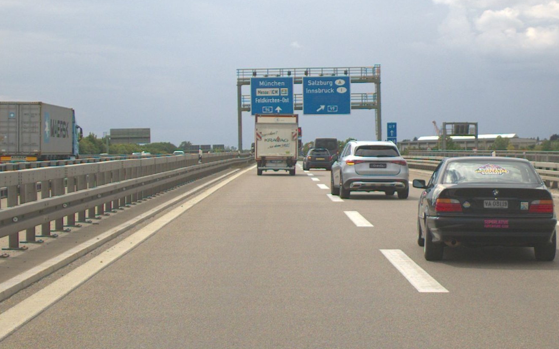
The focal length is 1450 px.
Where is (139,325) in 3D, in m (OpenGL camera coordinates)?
(-1.17, -1.25, -12.21)

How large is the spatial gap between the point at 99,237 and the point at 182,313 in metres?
8.93

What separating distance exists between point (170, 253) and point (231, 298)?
575cm

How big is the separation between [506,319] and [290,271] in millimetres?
4960

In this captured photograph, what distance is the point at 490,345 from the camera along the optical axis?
431 inches

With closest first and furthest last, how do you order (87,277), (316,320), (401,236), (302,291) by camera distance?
(316,320) < (302,291) < (87,277) < (401,236)

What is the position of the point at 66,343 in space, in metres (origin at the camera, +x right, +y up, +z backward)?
(-1.60, -1.26, -10.97)

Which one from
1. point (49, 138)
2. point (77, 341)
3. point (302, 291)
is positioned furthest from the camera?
point (49, 138)

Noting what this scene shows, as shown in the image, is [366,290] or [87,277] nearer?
[366,290]

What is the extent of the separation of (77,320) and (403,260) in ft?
23.8

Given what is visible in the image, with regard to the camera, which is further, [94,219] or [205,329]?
[94,219]

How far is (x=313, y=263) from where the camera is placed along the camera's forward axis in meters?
18.2

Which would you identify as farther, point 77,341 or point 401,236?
point 401,236

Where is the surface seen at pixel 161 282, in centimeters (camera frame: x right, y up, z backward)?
(-128, -116, -1574)

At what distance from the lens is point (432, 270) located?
17189 millimetres

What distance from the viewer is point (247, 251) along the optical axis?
66.4 ft

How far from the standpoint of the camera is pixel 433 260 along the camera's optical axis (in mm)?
18704

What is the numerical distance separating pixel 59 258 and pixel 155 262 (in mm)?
1252

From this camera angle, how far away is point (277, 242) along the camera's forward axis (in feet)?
72.7

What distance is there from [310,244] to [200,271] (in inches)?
189

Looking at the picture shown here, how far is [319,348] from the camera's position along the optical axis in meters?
10.8

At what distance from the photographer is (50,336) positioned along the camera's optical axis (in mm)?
11412

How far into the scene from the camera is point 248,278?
53.5ft
